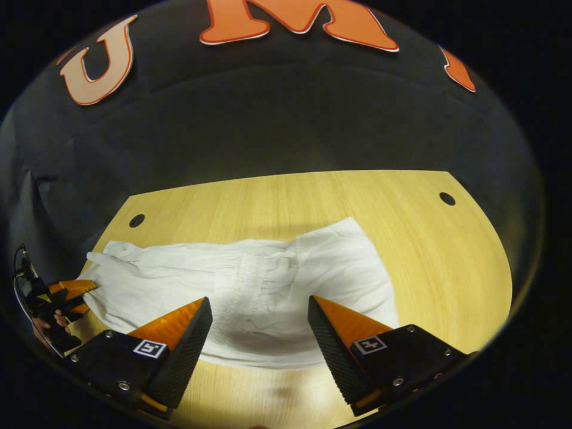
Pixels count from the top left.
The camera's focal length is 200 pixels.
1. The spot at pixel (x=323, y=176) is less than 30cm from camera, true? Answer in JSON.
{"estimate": false}
